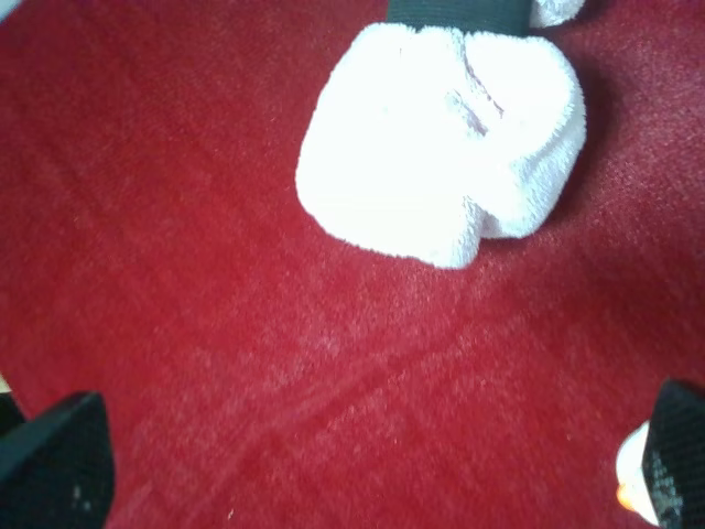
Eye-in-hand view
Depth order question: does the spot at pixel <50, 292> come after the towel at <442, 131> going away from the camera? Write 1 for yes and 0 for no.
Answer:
1
